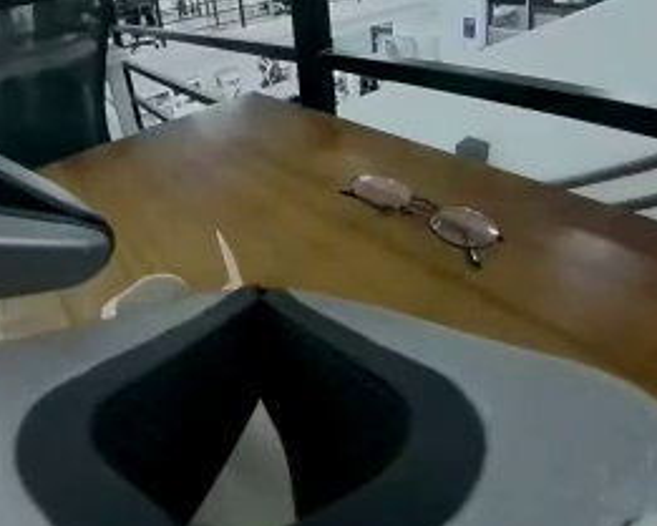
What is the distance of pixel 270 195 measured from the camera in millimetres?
354

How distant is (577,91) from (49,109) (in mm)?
1057

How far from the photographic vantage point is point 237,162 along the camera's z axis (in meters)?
0.404

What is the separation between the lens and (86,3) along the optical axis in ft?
2.076

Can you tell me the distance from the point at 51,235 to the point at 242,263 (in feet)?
0.559

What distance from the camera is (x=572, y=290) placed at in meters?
0.248

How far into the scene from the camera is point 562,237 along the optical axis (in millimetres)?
283

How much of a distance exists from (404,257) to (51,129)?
930 mm

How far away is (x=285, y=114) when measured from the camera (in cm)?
49.6

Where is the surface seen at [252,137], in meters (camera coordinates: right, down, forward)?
(-0.093, -0.153, 0.450)

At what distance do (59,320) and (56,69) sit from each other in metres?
0.816

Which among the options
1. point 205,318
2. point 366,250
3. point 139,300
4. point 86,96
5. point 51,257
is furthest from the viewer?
point 86,96

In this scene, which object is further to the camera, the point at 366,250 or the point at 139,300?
the point at 366,250

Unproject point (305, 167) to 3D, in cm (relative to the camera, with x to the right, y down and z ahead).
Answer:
(-2.2, -9.7, 38.8)

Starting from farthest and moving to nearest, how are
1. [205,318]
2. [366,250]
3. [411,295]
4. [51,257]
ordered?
[366,250], [411,295], [51,257], [205,318]

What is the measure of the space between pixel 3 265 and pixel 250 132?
39.0 cm

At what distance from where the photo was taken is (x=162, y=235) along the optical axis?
31.7 centimetres

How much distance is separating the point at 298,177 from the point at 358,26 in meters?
5.806

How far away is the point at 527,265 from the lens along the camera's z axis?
269mm

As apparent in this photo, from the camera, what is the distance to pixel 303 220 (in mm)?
326

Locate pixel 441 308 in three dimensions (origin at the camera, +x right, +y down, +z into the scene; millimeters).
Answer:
(71, 30, 253)

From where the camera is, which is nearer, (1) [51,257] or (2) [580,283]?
(1) [51,257]

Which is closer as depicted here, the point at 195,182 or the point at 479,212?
the point at 479,212
